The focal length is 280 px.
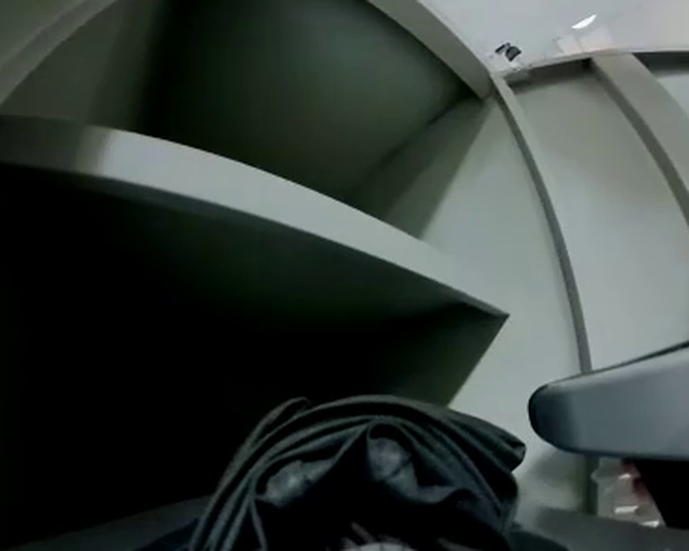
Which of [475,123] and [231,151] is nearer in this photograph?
[475,123]

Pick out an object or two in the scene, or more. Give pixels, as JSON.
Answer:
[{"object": "folded dark umbrella", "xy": [330, 473]}]

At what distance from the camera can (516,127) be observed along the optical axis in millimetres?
208

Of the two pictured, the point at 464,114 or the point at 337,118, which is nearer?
the point at 464,114

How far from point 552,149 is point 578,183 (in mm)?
39

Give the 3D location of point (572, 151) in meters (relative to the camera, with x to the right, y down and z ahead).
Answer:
(0.173, -0.107, 0.187)

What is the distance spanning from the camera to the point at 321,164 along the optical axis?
1.268ft

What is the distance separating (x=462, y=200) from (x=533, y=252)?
3.66 inches

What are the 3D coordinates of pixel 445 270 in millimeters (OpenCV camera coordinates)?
(53, -4, 146)

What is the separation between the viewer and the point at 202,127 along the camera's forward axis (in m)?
0.315

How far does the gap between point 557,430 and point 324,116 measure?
354mm

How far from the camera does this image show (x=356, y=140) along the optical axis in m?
0.352

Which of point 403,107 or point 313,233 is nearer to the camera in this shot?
point 313,233

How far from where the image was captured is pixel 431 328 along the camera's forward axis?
0.248 meters

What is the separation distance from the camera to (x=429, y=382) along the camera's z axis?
0.758 ft

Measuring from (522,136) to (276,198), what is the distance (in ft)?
0.684

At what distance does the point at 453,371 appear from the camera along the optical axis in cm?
21.4

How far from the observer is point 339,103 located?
1.005 ft
